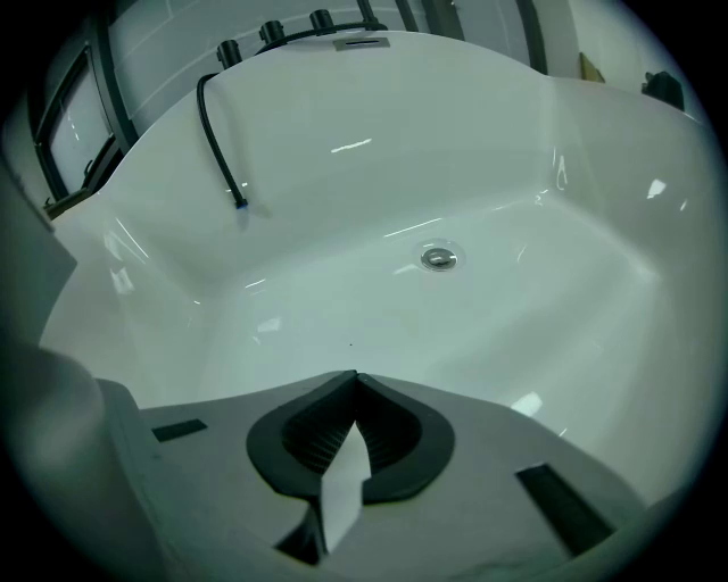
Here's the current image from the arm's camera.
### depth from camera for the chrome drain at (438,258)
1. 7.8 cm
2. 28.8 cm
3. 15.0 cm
2. 28.8 cm

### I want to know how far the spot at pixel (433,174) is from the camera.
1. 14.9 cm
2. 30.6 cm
2. 30.6 cm

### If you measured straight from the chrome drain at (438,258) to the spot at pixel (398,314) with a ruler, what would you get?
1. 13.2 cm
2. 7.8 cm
1. 13.2 cm

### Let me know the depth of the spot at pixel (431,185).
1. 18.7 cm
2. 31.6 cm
2. 31.6 cm

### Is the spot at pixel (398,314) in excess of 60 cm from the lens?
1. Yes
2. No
2. No

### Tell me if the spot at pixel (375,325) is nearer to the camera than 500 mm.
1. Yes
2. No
1. Yes

